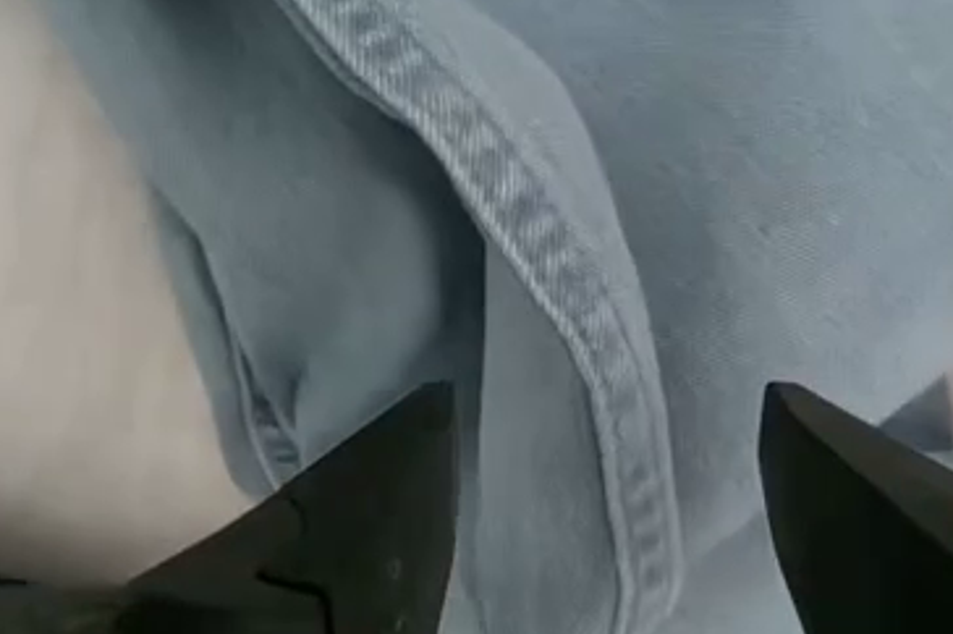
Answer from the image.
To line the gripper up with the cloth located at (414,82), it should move 29 mm to the left and 38 mm up.
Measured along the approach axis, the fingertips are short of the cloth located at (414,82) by 41 mm.
